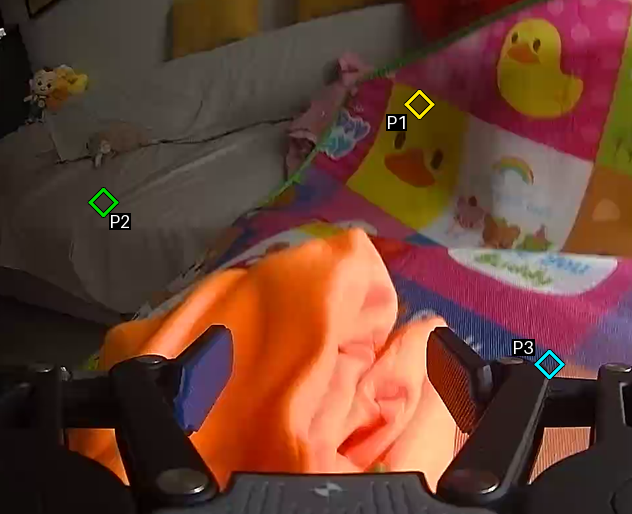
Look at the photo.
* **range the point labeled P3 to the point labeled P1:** 54.5 cm
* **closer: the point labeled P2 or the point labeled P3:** the point labeled P3
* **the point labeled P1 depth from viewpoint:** 72.8 cm
